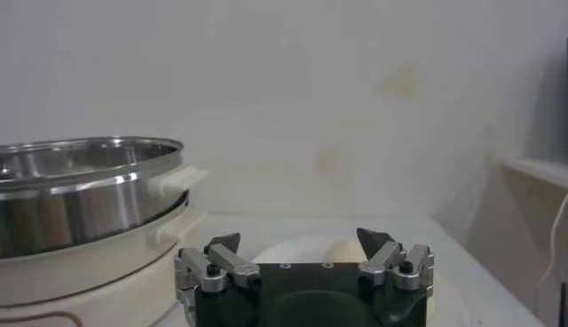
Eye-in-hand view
<question>Let me check the distance from the spot at (343,21) to the spot at (313,75). Use m. Format: JSON</question>
<answer>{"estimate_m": 0.126}</answer>
<question>Tell me the distance from the viewpoint to the spot at (28,46). Use m. Format: JSON</question>
<answer>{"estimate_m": 0.686}</answer>
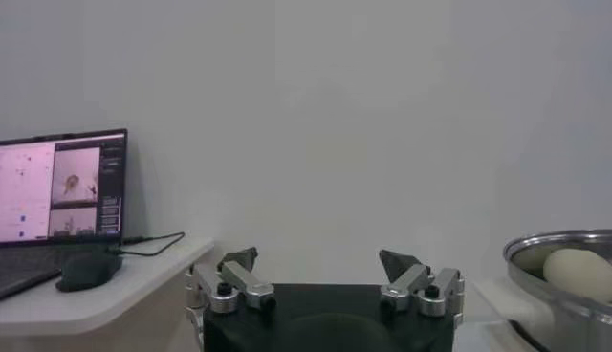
<question>Let me check the distance from the spot at (131,157) to the spot at (25,308). Use m. Format: JSON</question>
<answer>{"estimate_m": 0.387}</answer>
<question>Tell me the distance from the viewpoint to the spot at (25,308). Use m. Format: JSON</question>
<answer>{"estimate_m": 0.387}</answer>
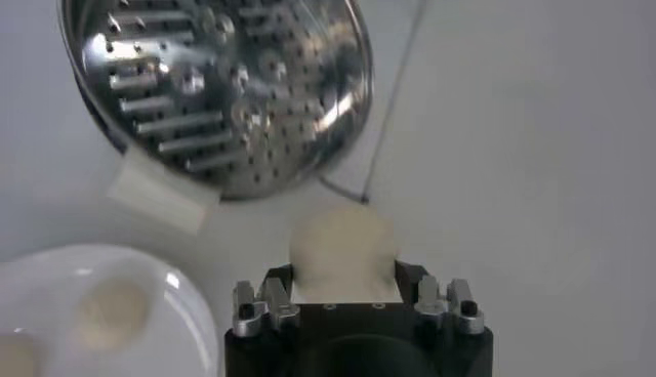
<question>Let me check the distance from the spot at (318,52) to the spot at (286,117). Use m. Format: JSON</question>
<answer>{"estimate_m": 0.099}</answer>
<question>Tell me the distance from the viewpoint to the spot at (161,161). Use m. Format: JSON</question>
<answer>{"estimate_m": 0.295}</answer>
